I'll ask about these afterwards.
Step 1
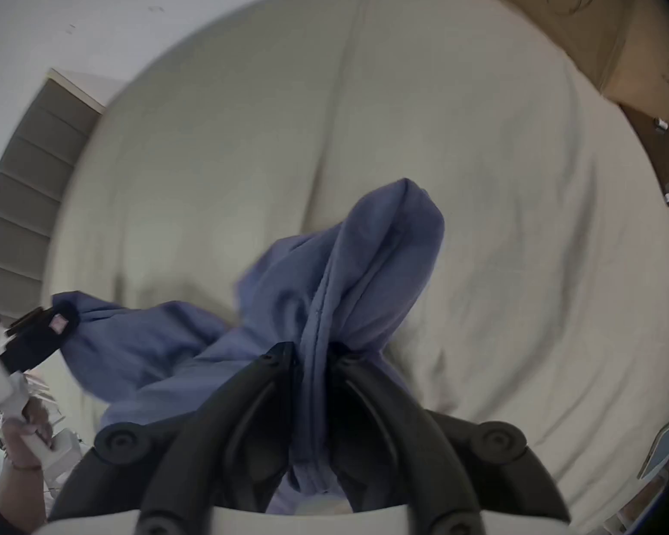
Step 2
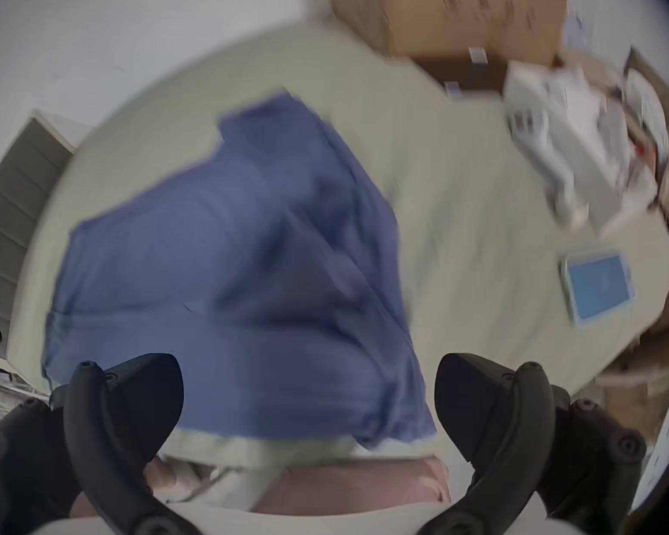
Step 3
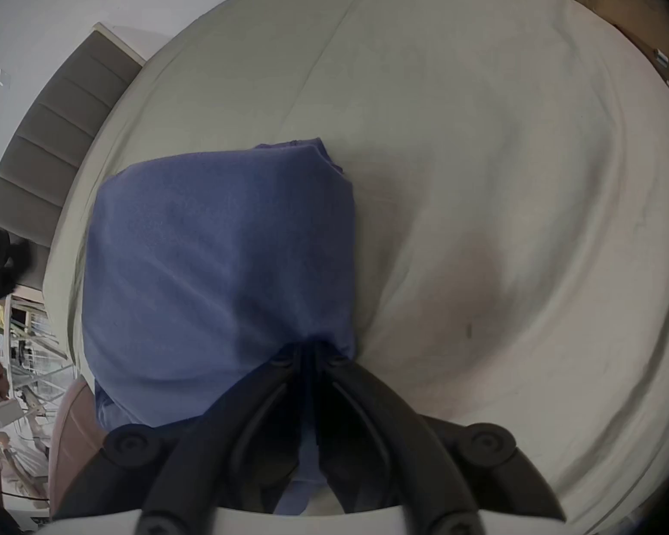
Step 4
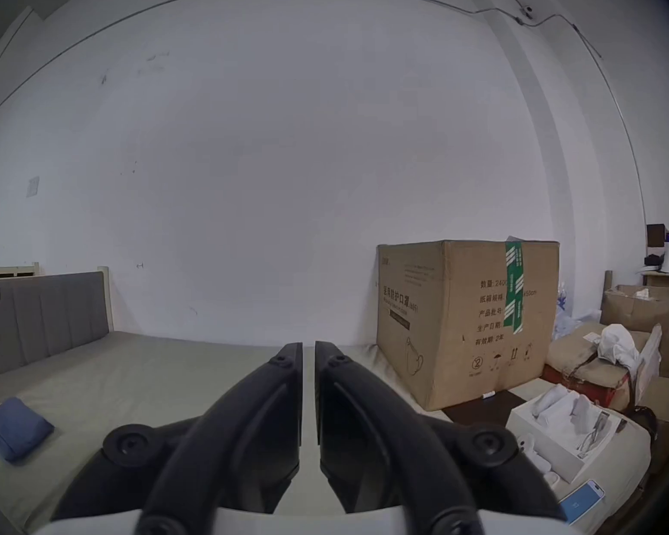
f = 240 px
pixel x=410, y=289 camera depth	0.814 m
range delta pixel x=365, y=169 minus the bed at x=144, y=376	0.508 m
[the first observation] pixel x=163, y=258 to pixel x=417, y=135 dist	0.304 m
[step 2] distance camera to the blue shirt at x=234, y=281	0.243 m
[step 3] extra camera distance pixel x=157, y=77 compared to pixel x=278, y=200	0.253 m
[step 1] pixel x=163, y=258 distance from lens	0.243 m
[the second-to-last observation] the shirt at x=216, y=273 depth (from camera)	0.109 m
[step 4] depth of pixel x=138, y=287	1.050 m
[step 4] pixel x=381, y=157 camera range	1.173 m
